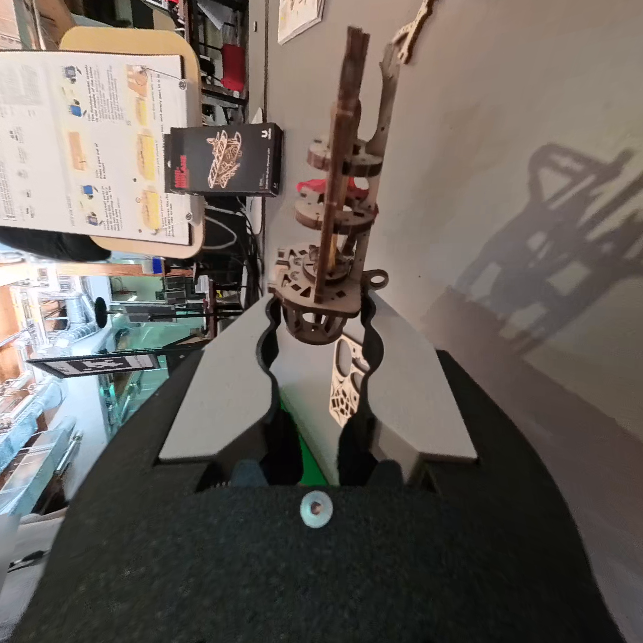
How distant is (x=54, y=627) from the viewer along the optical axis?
0.039 m

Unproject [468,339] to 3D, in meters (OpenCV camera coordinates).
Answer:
(0.076, 0.009, 0.139)

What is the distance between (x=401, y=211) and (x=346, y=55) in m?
0.124

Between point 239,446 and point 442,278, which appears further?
point 442,278

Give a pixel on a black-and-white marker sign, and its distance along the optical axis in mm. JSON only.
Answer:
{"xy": [94, 365], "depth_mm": 917}

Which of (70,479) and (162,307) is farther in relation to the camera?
(70,479)

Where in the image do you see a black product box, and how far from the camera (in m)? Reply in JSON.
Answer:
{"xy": [226, 160], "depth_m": 0.407}

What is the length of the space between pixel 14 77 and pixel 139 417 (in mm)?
753

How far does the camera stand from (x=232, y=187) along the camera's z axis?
0.410 m

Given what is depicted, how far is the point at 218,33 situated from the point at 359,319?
612.2 centimetres

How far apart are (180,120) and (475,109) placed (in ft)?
1.599

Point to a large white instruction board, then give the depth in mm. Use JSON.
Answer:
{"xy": [94, 139], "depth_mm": 468}

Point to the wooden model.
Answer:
[334, 243]

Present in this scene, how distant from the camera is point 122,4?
181.78 inches

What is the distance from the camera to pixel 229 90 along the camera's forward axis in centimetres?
396.4

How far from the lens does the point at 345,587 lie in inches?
1.61

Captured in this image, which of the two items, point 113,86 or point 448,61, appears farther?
point 113,86

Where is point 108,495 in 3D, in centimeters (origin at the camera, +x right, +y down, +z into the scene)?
(-4.3, 3.5, 5.5)

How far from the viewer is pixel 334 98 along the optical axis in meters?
0.253

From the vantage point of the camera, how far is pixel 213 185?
41.9 centimetres

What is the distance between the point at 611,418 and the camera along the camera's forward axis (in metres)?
0.091
